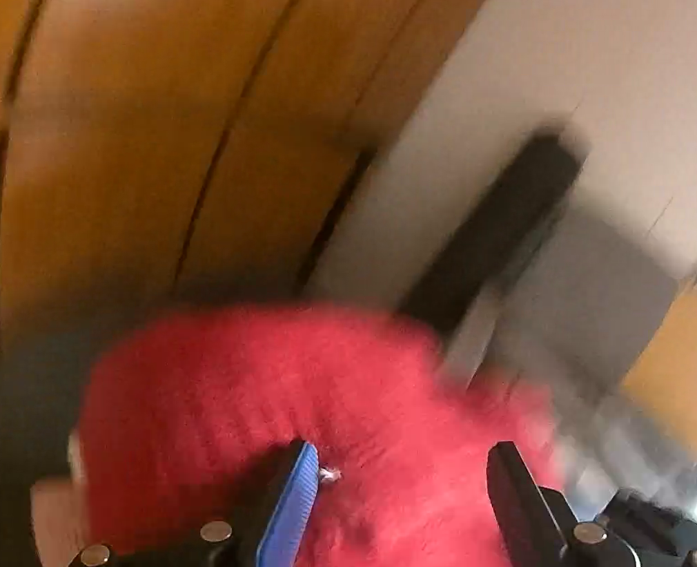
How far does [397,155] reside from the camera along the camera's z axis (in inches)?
46.74

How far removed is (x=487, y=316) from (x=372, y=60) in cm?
62.2

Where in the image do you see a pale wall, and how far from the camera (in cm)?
(653, 26), 76.9 cm

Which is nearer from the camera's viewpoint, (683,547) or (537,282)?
(683,547)

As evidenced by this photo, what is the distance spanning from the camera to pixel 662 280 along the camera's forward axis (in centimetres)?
83.5

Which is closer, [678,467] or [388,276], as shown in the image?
[678,467]

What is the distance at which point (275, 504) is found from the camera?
3.32 inches

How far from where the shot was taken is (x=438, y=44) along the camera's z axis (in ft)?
3.081

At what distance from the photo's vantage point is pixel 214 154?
613 mm

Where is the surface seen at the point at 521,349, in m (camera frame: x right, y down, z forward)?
(0.405, 0.152, 0.934)

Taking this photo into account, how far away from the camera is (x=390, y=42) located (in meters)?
0.786

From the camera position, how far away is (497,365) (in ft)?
2.784

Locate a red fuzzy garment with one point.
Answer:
(370,476)

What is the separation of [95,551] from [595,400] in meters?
1.018

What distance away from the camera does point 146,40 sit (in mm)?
395

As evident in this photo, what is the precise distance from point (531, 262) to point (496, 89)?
1.620ft

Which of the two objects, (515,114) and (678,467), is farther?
(515,114)

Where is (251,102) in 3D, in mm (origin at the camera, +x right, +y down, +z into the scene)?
(-154, -279, 603)

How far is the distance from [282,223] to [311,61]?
13.27 inches
